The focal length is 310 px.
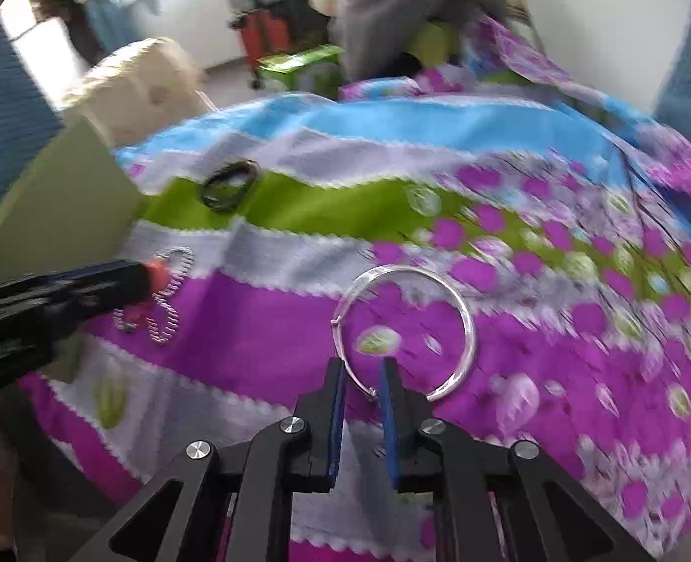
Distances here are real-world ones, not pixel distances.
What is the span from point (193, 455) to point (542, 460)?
3.43 inches

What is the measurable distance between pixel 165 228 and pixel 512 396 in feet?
0.797

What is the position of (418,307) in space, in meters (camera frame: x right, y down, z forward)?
(0.035, 0.013, 0.144)

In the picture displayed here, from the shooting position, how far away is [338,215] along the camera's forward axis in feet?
0.577

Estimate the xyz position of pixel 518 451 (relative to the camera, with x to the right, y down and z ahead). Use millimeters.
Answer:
(43, 43, 59)

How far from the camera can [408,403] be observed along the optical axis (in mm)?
90

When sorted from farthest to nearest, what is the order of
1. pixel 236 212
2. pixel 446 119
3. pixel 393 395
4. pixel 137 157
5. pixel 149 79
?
pixel 149 79
pixel 137 157
pixel 446 119
pixel 236 212
pixel 393 395

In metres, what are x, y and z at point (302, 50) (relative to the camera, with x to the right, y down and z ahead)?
(-0.109, -0.552, 0.575)

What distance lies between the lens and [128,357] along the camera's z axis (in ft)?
0.491

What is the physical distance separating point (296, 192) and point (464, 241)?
0.109m

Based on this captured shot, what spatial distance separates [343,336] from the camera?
0.465ft

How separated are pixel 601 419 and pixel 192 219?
0.278 m

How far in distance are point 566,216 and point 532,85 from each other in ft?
0.871

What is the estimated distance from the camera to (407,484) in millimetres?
62

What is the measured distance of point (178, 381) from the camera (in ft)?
0.427

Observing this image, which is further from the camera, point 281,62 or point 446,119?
point 281,62

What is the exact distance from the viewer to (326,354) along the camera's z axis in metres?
0.138

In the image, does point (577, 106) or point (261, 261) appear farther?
point (577, 106)

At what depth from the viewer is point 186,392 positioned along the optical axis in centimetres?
12.8

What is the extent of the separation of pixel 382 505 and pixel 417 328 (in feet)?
0.267

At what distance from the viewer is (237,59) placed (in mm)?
1657

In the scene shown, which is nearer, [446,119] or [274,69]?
[446,119]

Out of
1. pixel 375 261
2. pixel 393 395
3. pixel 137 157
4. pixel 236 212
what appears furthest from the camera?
pixel 137 157
